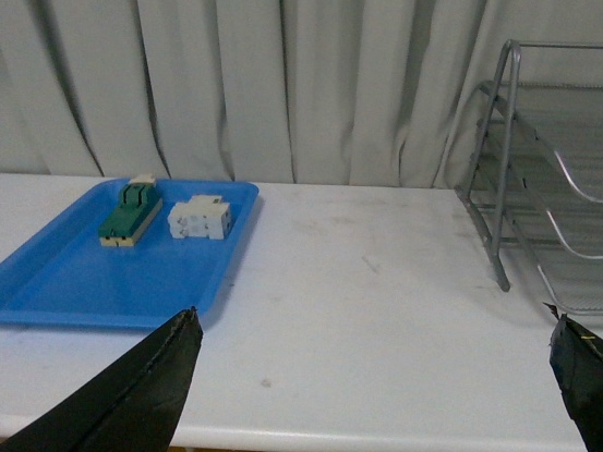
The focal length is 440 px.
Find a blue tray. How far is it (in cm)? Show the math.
Pixel: (80, 280)
Endpoints: (15, 251), (232, 257)
Size in pixels = √((232 - 15)² + (257 - 251)²) = 217 px
True size ≈ 26.7 cm
Depth = focal length · true size / size in pixels = 440 · 26.7 / 217 = 54.1 cm
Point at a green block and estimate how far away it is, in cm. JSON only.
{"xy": [131, 217], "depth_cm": 60.5}
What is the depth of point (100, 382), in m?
0.073
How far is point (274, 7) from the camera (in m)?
0.589
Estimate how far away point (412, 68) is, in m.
0.645
